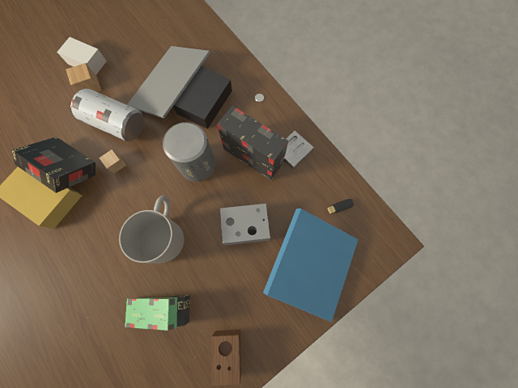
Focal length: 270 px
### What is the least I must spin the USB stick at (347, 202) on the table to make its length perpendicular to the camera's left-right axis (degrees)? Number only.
68

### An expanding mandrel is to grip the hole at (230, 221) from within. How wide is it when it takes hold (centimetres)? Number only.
1.5

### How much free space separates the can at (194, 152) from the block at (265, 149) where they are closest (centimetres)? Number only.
2.6

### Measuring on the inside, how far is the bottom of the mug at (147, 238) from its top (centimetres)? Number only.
7.6

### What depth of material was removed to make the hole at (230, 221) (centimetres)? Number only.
1.0

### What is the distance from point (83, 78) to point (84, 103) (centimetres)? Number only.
8.3

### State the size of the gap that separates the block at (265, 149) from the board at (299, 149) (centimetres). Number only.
0.5

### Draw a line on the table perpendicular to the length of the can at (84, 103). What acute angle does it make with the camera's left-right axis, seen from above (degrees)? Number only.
67

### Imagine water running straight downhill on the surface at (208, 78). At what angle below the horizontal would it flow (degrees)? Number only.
0

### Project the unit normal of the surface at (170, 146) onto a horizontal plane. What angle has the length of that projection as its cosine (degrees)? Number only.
89

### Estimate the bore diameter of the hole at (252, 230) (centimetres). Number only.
1.7

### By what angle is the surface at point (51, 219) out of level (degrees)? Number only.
89

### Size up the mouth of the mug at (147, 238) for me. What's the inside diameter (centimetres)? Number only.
8.0

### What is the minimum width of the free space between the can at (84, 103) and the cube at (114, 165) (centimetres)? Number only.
2.7

